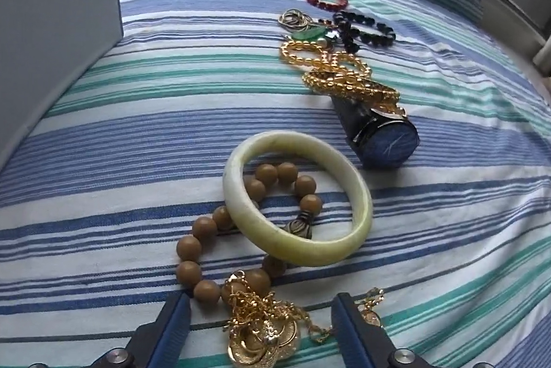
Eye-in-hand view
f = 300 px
Question: Hey, how wide's the jewelry seen at (262, 232)?
Options: 2cm | 7cm | 3cm
Answer: 7cm

Question: Which one is less deep in the scene, the jewelry seen at (262, 232) or the striped bed cover?
Options: the striped bed cover | the jewelry
Answer: the jewelry

